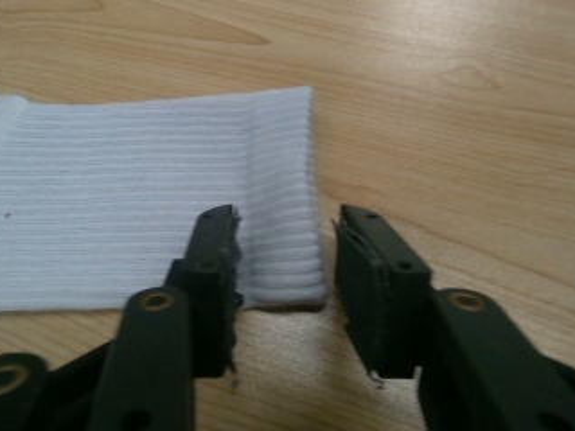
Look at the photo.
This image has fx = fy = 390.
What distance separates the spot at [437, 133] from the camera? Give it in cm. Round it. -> 14 cm
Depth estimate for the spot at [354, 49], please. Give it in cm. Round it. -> 15 cm
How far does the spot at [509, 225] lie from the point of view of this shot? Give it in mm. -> 125 mm
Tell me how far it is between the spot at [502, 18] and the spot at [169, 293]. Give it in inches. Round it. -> 6 in
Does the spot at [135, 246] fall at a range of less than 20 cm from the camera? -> Yes
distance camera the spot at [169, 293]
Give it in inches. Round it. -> 3 in
